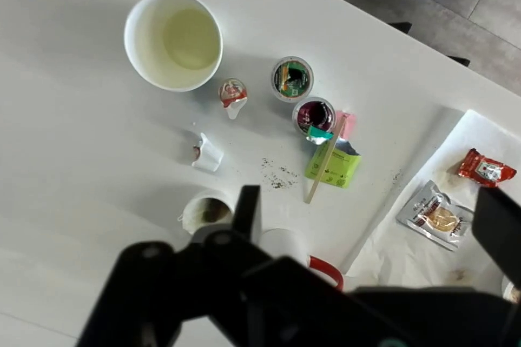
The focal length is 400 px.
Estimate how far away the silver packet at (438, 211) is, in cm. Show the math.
Physical size ≈ 6.2 cm
Endpoints: (425, 235), (447, 196)
Apparent size = √((447 − 425)² + (235 − 196)²) = 45 px
Depth = focal length × physical size / apparent size = 400 × 6.2 / 45 = 55.1 cm
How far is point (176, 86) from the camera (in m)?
0.38
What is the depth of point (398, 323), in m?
0.08
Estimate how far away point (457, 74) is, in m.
0.48
